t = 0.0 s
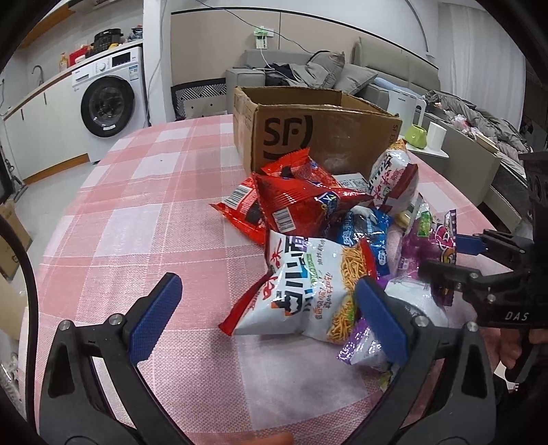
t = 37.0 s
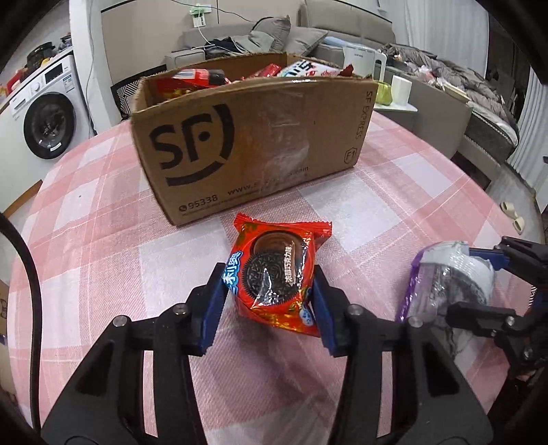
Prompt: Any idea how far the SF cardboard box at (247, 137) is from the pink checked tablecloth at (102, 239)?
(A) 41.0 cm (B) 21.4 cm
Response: (B) 21.4 cm

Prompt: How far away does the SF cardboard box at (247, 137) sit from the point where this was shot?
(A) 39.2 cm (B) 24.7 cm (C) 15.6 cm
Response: (C) 15.6 cm

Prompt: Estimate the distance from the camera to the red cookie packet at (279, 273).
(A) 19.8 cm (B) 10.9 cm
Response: (B) 10.9 cm

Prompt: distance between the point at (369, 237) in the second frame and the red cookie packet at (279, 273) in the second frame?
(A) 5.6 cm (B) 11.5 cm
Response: (B) 11.5 cm

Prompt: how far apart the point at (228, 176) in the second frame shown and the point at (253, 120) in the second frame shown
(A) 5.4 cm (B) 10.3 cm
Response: (A) 5.4 cm

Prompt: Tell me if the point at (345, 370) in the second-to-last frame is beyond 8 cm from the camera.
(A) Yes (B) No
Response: (A) Yes

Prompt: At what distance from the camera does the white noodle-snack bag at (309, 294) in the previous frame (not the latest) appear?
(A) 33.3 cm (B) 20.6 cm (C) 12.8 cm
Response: (C) 12.8 cm

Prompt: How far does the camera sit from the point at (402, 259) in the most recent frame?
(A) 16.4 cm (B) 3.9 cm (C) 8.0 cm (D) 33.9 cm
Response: (A) 16.4 cm

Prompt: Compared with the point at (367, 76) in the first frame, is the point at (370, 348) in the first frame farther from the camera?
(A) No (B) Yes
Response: (A) No

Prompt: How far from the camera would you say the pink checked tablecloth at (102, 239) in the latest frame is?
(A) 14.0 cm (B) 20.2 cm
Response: (B) 20.2 cm

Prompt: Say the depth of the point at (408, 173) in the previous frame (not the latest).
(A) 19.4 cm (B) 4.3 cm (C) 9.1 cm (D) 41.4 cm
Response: (A) 19.4 cm

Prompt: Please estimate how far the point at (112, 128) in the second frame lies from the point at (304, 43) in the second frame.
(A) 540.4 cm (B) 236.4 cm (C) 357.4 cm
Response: (B) 236.4 cm

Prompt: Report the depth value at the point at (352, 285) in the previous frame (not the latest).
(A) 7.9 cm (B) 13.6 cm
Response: (B) 13.6 cm

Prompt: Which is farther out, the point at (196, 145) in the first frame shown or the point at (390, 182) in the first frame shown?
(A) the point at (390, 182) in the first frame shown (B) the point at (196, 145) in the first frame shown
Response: (B) the point at (196, 145) in the first frame shown

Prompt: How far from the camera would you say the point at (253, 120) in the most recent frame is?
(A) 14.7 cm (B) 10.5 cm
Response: (A) 14.7 cm

